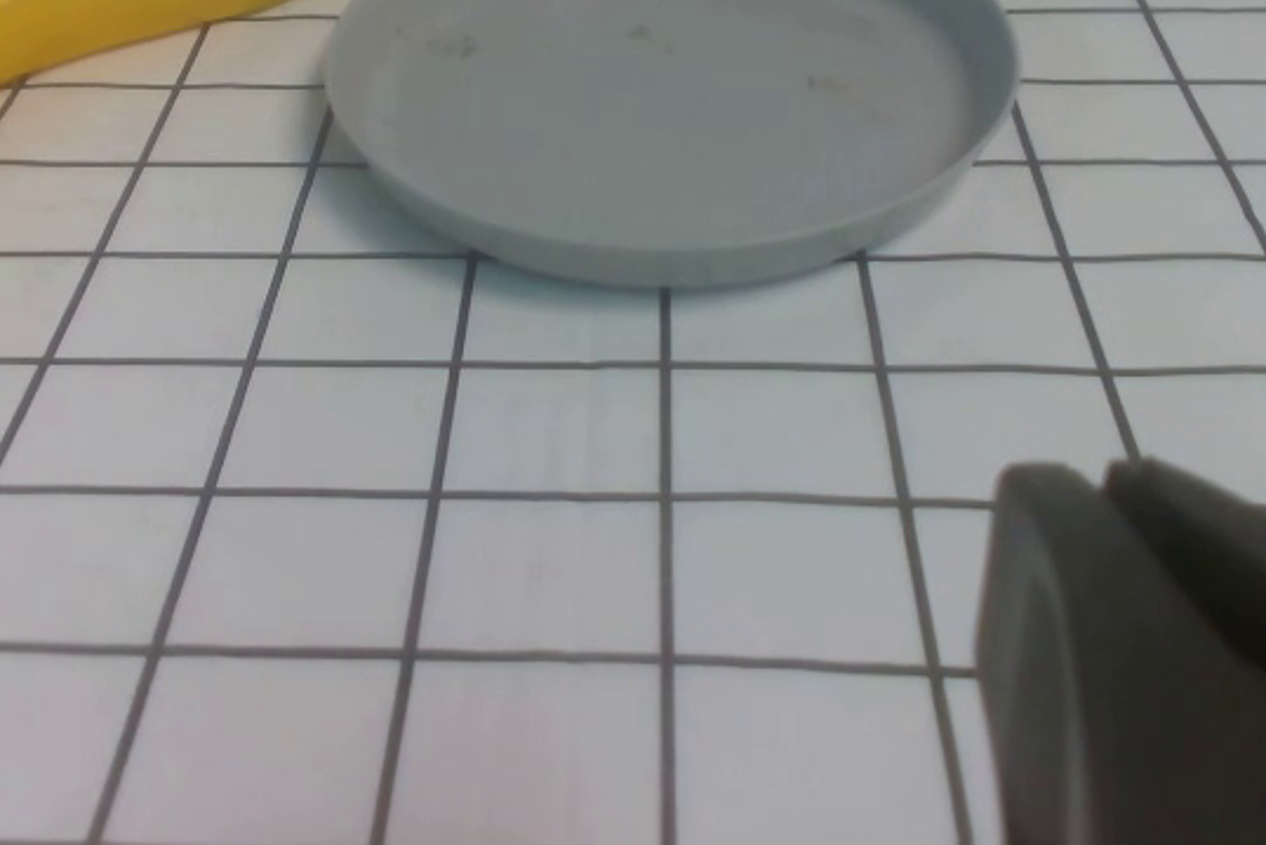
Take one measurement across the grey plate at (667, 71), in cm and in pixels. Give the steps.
True size: about 18.9 cm
Edges: (325, 88), (1015, 88)
Size in the image = 1015 - 325 = 690 px
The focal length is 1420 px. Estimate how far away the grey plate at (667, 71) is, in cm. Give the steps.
Depth = focal length * true size / size in the image = 1420 * 18.9 / 690 = 38.9 cm
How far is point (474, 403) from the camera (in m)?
0.327
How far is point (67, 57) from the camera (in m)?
0.438
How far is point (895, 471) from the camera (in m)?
0.305
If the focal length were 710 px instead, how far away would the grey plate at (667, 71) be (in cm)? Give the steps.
Depth = focal length * true size / size in the image = 710 * 18.9 / 690 = 19.4 cm
